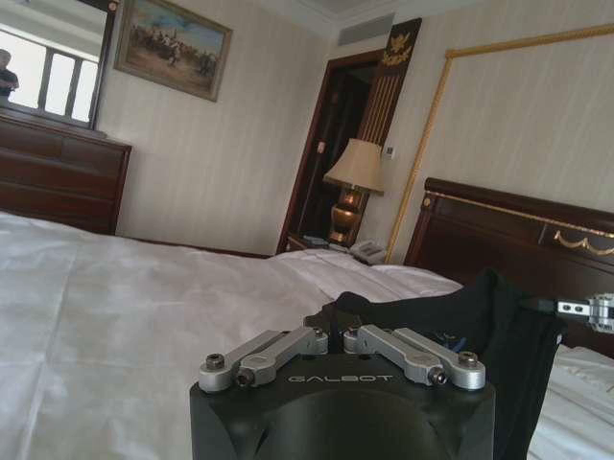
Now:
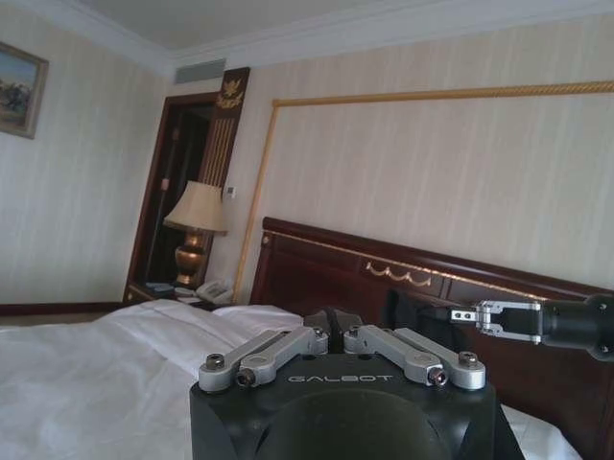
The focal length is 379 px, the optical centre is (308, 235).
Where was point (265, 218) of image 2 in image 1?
[428, 179]
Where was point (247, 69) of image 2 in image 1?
[419, 20]
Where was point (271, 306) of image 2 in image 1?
[428, 270]
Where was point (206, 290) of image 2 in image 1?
[360, 249]
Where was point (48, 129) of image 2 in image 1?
[227, 93]
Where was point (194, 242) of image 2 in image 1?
[350, 201]
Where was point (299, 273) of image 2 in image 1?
[464, 239]
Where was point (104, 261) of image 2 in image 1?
[263, 216]
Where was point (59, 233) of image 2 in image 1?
[230, 188]
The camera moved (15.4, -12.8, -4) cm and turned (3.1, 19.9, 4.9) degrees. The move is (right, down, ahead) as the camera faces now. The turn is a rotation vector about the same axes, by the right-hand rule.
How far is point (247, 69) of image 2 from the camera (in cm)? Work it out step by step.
In image 1: (419, 20)
Lens distortion: small
Without the rotation = (419, 20) rotated by (-3.1, -19.9, -4.9) degrees = (267, 50)
Parallax in x = 267 - 247 = 20 px
Pixels from centre = 267 - 308 = -41 px
Depth = (focal length * move right - pixels from centre * move ahead) / parallax = (379 * 15.4 - (-41) * (-4)) / 20 = (5836.6 - 164) / 20 = 5672.6 / 20 = 283.6 cm
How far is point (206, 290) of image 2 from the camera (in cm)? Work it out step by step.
In image 1: (360, 249)
Lens distortion: small
Without the rotation = (360, 249) rotated by (-3.1, -19.9, -4.9) degrees = (229, 271)
Parallax in x = 229 - 206 = 23 px
Pixels from centre = 229 - 308 = -79 px
Depth = (focal length * move right - pixels from centre * move ahead) / parallax = (379 * 15.4 - (-79) * (-4)) / 23 = (5836.6 - 316) / 23 = 5520.6 / 23 = 240.0 cm
